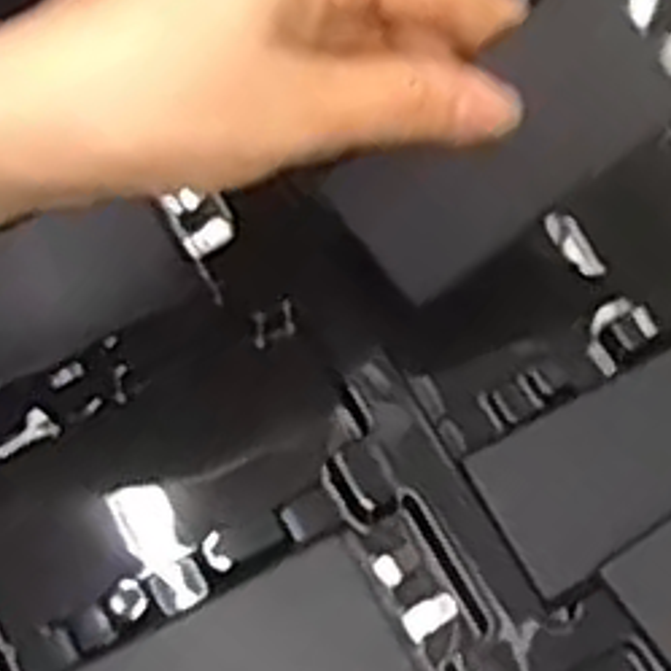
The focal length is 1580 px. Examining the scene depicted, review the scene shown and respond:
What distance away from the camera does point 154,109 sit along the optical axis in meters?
0.327

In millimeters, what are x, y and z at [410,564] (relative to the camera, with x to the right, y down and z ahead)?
(19, 57, 390)

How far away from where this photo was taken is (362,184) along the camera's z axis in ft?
1.289

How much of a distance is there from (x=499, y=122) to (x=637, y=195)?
6.3cm

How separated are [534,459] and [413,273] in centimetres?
5.6

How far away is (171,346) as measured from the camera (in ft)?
1.372

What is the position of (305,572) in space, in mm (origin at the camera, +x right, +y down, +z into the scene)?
(-7, 59, 392)

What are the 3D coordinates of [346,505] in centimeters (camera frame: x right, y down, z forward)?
(0.3, 4.3, 39.7)

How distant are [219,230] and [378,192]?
0.059m

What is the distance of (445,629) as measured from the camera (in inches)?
15.08

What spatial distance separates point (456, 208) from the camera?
389 mm

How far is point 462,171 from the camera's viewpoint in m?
0.388

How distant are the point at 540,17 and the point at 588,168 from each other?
39mm

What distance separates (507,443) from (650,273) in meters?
0.060

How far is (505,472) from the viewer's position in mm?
398

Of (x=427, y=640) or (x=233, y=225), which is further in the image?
(x=233, y=225)

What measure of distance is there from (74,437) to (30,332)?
0.108ft

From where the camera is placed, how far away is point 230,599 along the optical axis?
1.276 ft

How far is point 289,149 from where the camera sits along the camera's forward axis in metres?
0.345
